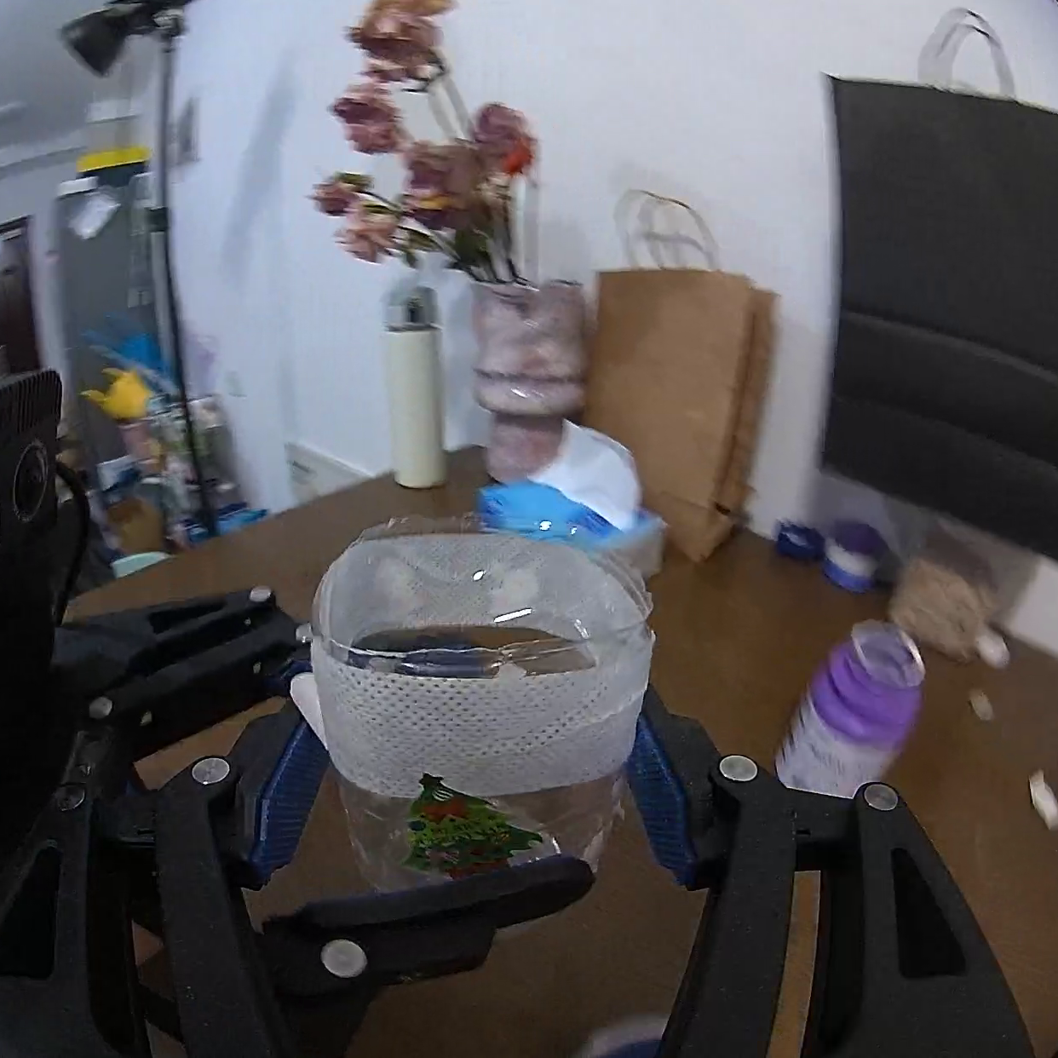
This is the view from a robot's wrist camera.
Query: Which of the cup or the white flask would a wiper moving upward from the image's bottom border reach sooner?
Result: The cup.
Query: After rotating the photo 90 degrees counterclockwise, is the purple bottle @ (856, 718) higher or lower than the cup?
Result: Higher.
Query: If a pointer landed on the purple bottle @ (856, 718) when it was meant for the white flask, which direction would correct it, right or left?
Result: Left.
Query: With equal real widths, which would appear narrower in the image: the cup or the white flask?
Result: The white flask.
